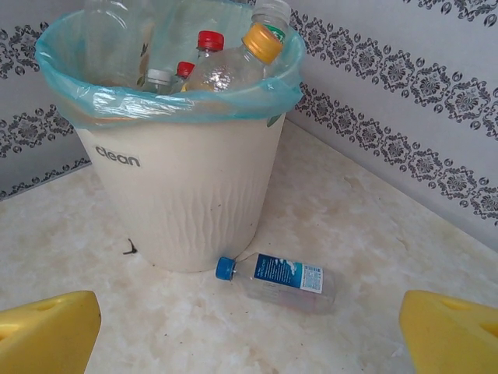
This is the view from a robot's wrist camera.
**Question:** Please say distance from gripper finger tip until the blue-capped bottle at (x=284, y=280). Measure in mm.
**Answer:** About 320 millimetres straight-line.

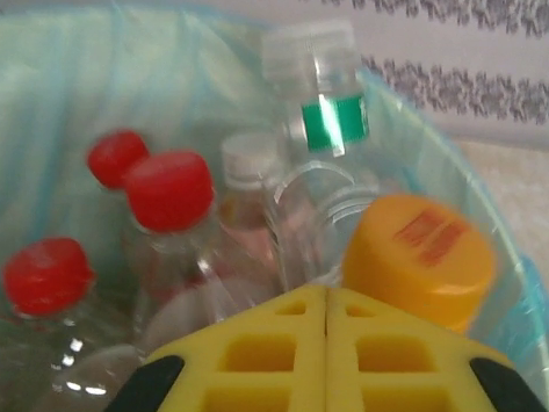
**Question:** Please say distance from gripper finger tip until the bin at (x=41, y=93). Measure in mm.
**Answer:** About 185 millimetres straight-line.

